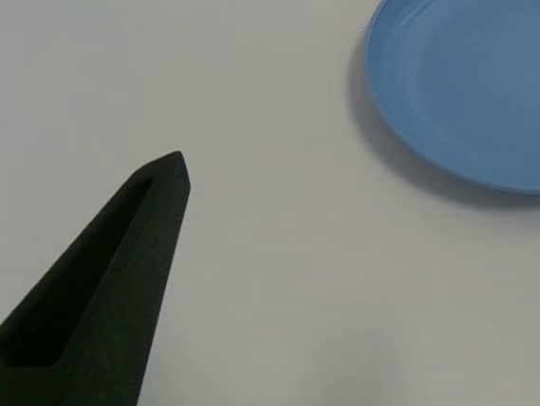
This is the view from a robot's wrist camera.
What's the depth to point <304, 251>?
33.2 cm.

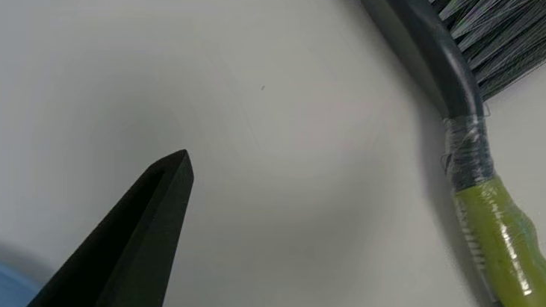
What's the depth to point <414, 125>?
23.2 cm.

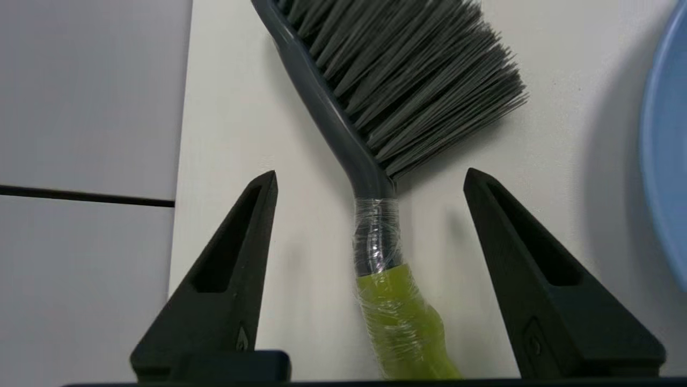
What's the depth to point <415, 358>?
13.3 cm.

